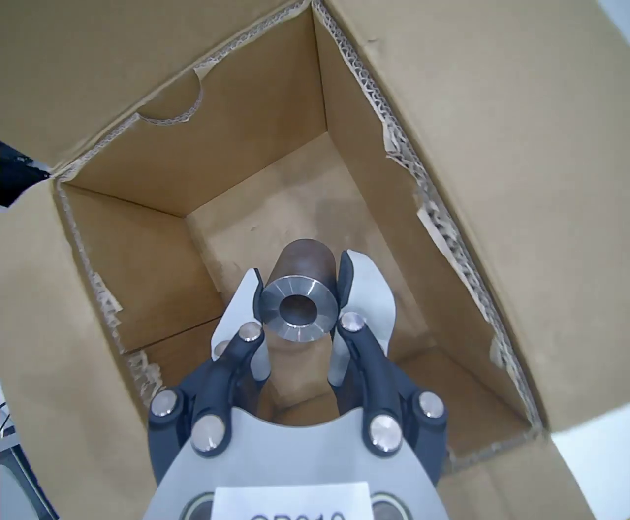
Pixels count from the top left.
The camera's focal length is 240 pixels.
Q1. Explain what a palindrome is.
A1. A palindrome is a word or phrase that reads the same forwards and backwards, such as "level".

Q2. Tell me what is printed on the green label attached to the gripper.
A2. The label is white rather than green, and its black text is cut off by the bottom edge of the photo.

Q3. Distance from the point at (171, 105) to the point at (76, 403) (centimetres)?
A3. 22.7 cm

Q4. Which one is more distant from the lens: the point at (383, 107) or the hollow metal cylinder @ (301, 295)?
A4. the point at (383, 107)

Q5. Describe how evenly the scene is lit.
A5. The lighting is soft and fairly even, with only mild shading toward the lower parts of the scene.

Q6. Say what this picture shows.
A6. A two-fingered robot gripper holds a hollow metal cylinder over an open cardboard box with torn edges.

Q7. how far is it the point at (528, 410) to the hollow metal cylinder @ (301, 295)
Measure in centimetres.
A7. 14.2 cm

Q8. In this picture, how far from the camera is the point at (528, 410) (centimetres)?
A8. 12.3 cm

